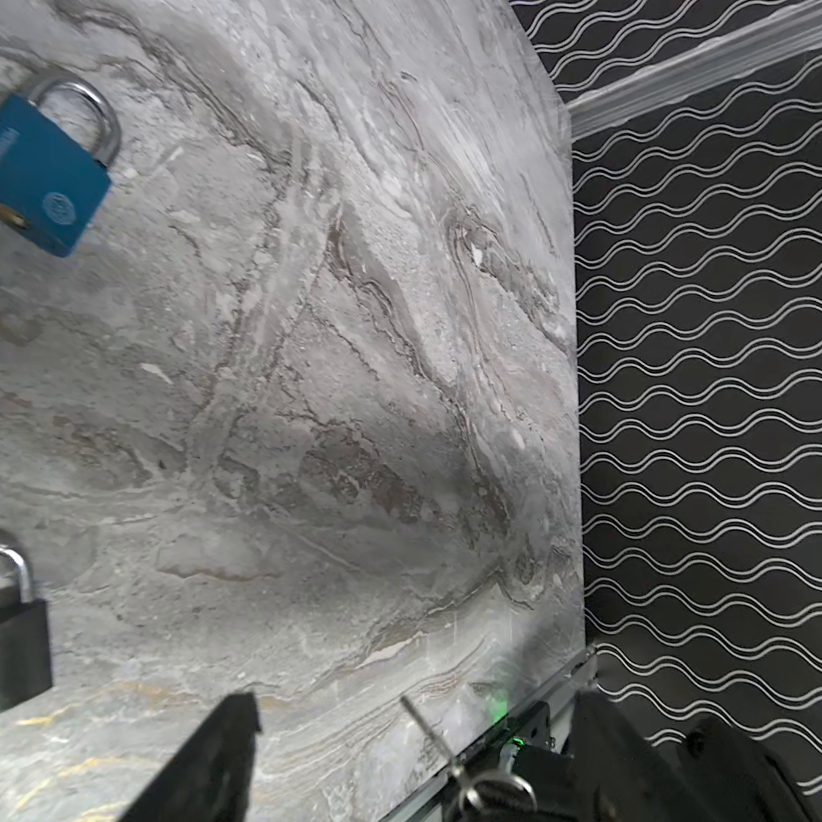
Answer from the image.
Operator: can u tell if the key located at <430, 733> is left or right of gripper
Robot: right
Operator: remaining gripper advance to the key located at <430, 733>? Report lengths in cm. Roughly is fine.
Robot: 16 centimeters
